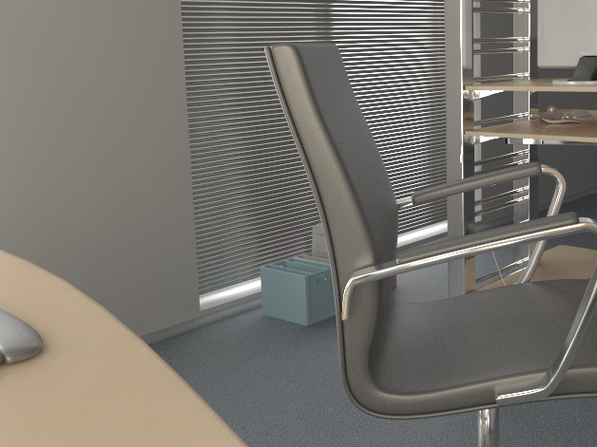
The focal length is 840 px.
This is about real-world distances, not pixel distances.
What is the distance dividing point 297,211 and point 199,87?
756 mm

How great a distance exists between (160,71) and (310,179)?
1.86 metres

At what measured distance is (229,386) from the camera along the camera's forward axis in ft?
8.78

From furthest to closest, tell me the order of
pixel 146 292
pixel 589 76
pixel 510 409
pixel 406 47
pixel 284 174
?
pixel 406 47 > pixel 284 174 > pixel 146 292 > pixel 589 76 > pixel 510 409

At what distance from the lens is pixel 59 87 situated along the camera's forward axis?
9.01 feet

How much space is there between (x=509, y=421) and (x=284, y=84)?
1.44 metres

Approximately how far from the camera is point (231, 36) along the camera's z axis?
3.32 meters

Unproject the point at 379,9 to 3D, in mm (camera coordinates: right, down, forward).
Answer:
(386, -1016, 3947)

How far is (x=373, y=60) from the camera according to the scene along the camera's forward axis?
3.96m

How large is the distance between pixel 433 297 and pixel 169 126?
1.28 metres

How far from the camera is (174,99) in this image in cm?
308

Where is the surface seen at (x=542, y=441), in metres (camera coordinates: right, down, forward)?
(0.64, 0.57, 2.20)

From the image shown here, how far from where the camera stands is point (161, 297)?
3.14 meters

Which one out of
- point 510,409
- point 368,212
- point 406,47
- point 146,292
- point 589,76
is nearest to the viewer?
point 368,212

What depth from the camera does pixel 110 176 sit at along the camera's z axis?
115 inches

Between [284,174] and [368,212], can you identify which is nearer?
[368,212]

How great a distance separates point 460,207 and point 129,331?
2168 mm

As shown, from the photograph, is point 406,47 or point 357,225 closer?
point 357,225

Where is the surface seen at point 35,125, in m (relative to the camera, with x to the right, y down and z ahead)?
(-0.83, -0.31, 2.71)

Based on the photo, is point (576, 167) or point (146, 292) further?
point (576, 167)

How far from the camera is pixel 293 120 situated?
50.2 inches

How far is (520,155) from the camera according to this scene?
3.27 meters

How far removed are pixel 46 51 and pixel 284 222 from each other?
132 cm
